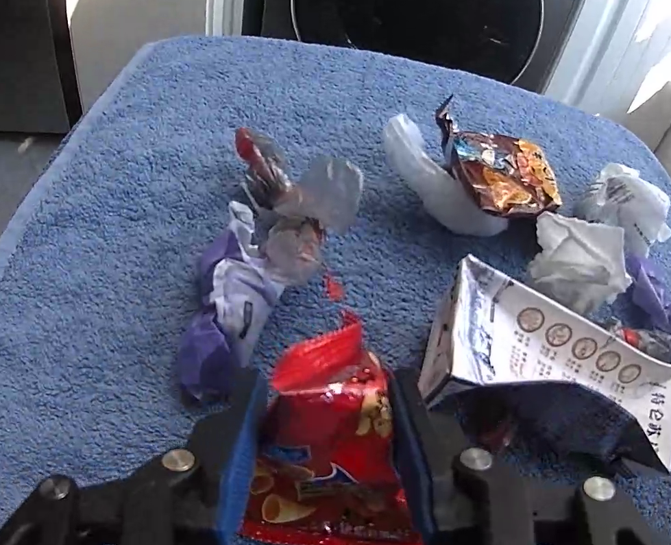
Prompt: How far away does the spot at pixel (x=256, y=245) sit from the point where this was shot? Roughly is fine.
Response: Approximately 17 centimetres

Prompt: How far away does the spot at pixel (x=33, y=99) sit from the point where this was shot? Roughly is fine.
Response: Approximately 81 centimetres

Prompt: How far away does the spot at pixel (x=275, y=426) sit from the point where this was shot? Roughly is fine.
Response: Approximately 11 centimetres

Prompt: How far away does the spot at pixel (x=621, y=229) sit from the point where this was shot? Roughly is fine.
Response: Approximately 16 centimetres

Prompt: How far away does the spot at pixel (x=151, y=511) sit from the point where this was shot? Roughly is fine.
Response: Approximately 6 centimetres

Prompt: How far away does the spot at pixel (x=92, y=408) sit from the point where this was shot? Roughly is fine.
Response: Approximately 14 centimetres

